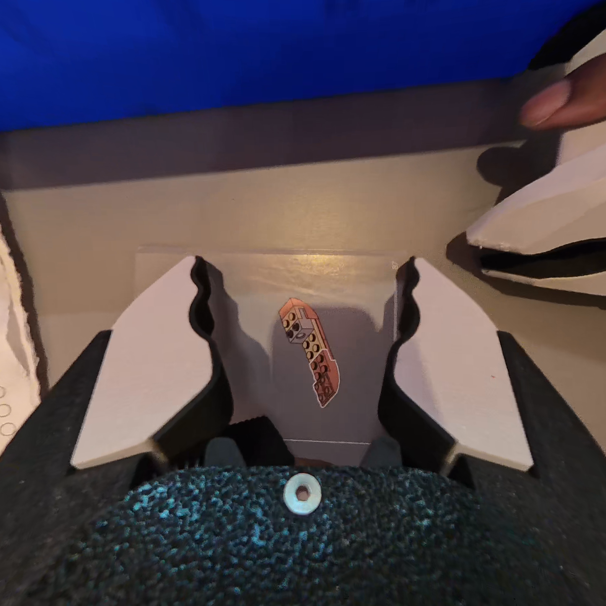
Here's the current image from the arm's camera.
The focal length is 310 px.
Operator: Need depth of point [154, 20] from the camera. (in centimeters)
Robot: Approx. 8.5 centimeters
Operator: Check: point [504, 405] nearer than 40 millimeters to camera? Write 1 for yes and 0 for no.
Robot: 0
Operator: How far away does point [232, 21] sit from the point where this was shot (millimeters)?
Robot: Approx. 87 millimeters
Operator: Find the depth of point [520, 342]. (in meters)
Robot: Approx. 0.139 meters
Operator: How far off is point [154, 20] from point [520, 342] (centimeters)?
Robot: Approx. 18.1 centimeters
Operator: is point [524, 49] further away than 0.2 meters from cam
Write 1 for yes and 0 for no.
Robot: 0
